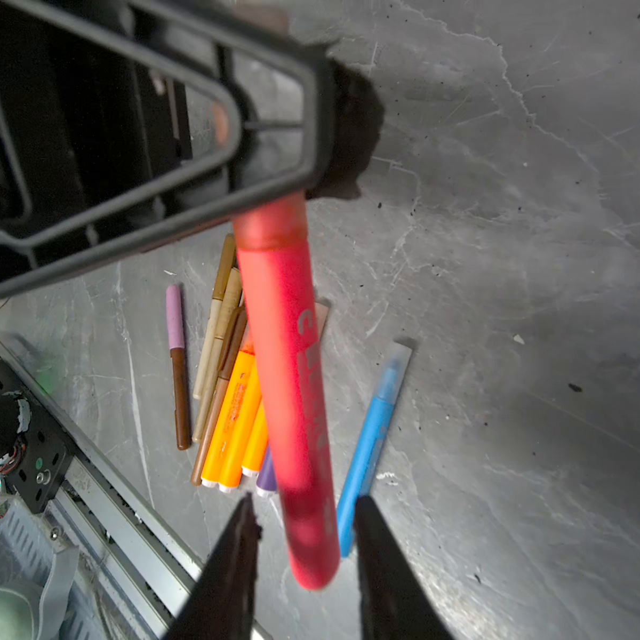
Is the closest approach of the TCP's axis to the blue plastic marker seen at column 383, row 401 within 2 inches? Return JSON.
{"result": false}
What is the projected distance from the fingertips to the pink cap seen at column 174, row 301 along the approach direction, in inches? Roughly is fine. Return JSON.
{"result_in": 9}
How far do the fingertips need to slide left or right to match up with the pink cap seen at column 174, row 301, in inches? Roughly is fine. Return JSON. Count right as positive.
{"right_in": -5}
